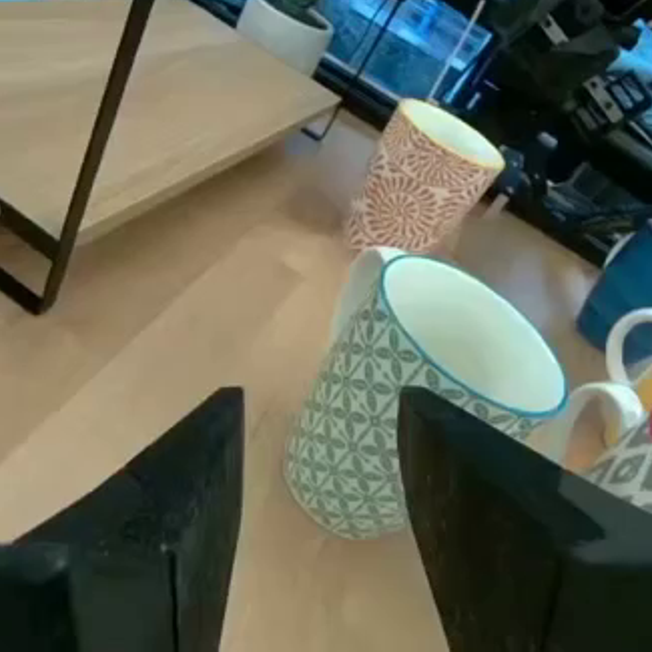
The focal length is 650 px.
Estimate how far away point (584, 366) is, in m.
0.519
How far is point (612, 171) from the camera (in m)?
1.027
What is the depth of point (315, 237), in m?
0.483
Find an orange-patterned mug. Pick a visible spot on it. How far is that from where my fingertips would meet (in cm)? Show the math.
Where the fingertips would meet: at (318, 410), depth ≈ 11.0 cm
Orange-patterned mug: at (438, 163), depth ≈ 43.0 cm
Ahead = object depth − fingertip depth = 43.0 − 11.0 = 32.0 cm
Right of the fingertips ≈ 10.9 cm
Down from the fingertips ≈ -10.8 cm
Distance = √(ahead² + right² + down²) = √(32.0² + 10.9² + (-10.8)²) = 35.5 cm
